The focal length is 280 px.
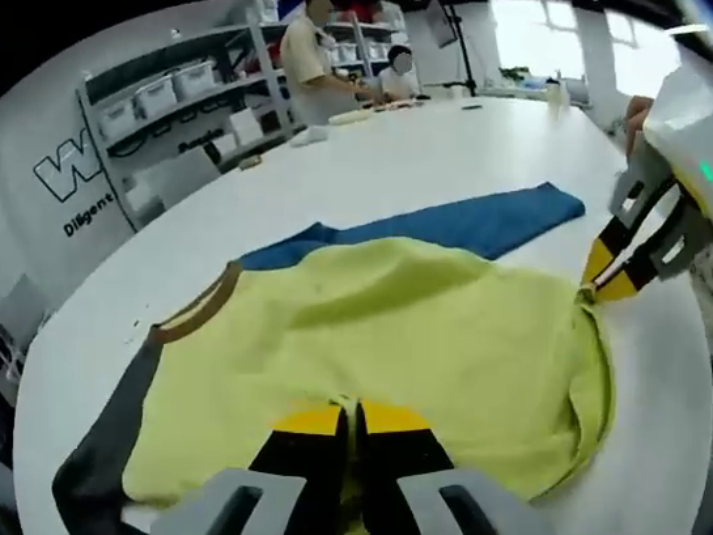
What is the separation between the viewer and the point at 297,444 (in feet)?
0.236

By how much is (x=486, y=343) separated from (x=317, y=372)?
0.113 meters

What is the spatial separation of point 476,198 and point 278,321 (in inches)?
10.89

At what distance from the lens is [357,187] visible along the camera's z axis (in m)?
0.429

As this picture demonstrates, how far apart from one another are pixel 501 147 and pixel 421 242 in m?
0.425

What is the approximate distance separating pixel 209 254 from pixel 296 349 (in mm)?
265

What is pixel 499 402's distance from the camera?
0.128m

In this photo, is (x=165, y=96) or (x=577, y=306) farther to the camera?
(x=165, y=96)

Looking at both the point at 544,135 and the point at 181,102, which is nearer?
the point at 544,135

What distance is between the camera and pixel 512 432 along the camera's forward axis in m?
0.112

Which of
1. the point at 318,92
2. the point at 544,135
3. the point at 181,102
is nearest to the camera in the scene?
the point at 544,135

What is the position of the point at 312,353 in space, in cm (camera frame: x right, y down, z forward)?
(-3.1, 6.0, 18.5)

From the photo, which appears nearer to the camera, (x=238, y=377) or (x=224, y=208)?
(x=238, y=377)

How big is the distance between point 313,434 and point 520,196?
0.352 metres

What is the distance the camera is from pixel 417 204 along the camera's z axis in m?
0.338

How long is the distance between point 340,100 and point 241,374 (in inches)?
58.24

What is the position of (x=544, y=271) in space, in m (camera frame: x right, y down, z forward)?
(0.164, 0.001, 0.201)

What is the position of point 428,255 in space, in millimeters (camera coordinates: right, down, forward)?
(56, -9, 211)

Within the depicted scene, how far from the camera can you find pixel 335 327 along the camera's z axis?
7.94 inches

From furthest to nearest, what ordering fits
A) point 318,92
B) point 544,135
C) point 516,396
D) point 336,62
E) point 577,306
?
1. point 336,62
2. point 318,92
3. point 544,135
4. point 577,306
5. point 516,396

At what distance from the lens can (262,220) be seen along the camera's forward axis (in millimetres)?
418

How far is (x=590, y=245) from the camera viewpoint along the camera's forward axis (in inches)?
8.22

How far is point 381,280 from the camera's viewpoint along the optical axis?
0.688 feet
